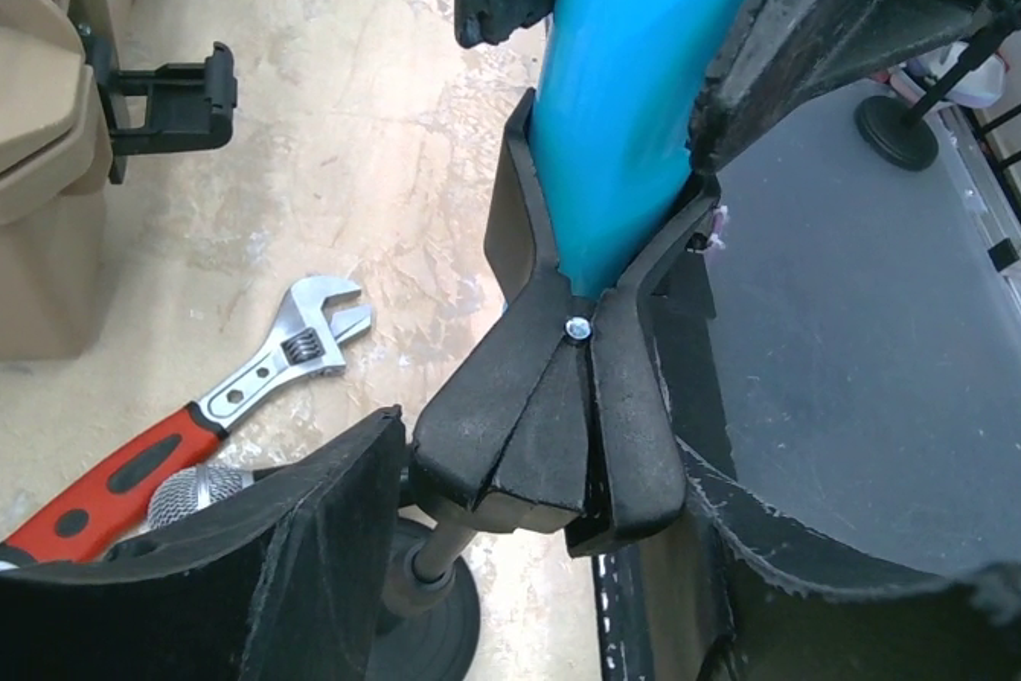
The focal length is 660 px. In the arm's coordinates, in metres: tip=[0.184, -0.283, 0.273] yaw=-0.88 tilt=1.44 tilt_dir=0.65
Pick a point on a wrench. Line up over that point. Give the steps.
Wrench: at (96, 509)
Spot straight below the gripper: (517, 428)
Gap right in the picture ~ -0.156 m
Gap up in the picture ~ 0.038 m, ignoring height (the point only appears below the landing spot because of the viewpoint)
Picture right, in the arm's axes = (cos(yaw), sin(yaw)) = (cos(-0.88), sin(-0.88)) = (0.637, -0.771)
Picture up, in the arm's axes = (-sin(yaw), cos(yaw)) = (0.771, 0.637)
Move = gap right * picture right + gap up * picture up = -0.156 * (0.637, -0.771) + 0.038 * (0.771, 0.637) = (-0.070, 0.144) m
New position = tip + move = (0.184, -0.283) + (-0.070, 0.144) = (0.114, -0.139) m
Distance to move = sqrt((-0.070)**2 + 0.144**2) = 0.160 m
Lined up to begin with (within 0.02 m)? 0.160 >= 0.02, so no
